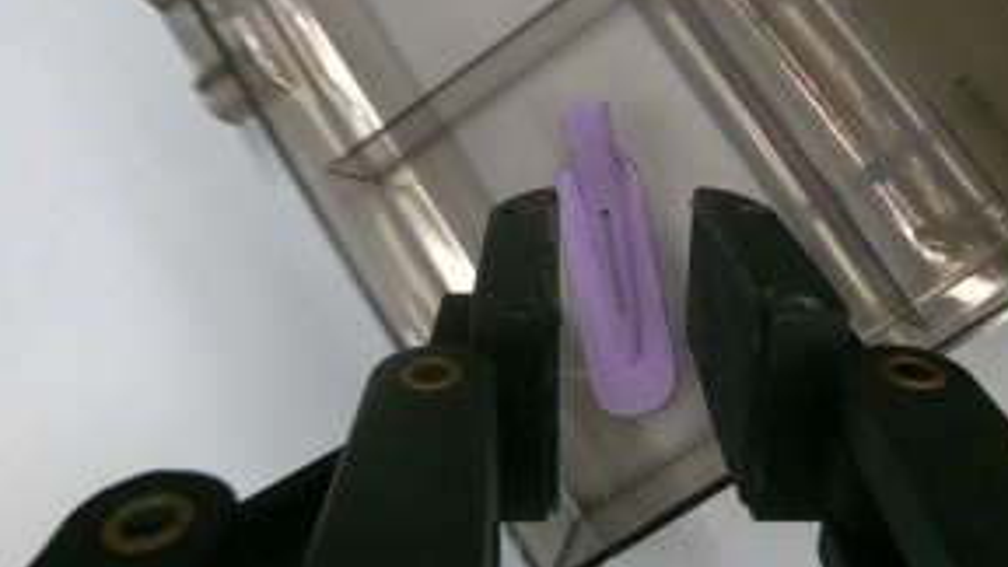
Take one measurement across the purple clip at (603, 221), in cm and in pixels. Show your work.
True size ≈ 4.4 cm
Endpoints: (581, 108), (641, 414)
Apparent size = √((641 − 581)² + (414 − 108)²) = 312 px
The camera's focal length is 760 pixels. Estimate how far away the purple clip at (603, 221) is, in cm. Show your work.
Distance = focal length × true size / apparent size = 760 × 4.4 / 312 = 10.7 cm
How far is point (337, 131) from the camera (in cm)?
14.2
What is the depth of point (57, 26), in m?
0.154
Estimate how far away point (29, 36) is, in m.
0.155
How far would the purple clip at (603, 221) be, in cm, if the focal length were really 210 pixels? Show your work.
Distance = focal length × true size / apparent size = 210 × 4.4 / 312 = 3.0 cm
